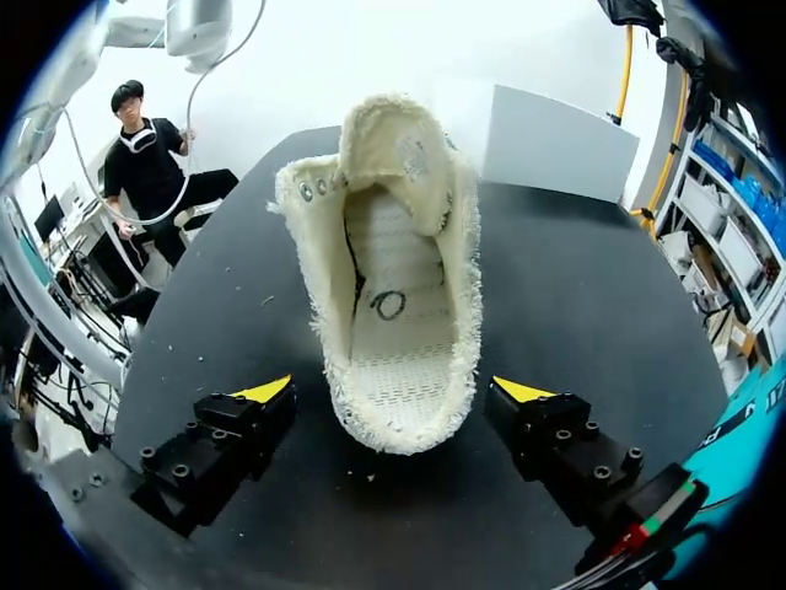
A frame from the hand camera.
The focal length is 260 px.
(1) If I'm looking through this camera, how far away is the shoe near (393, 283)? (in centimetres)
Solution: Estimated at 18 cm.
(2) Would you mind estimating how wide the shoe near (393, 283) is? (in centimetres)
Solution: It's about 8 cm across.
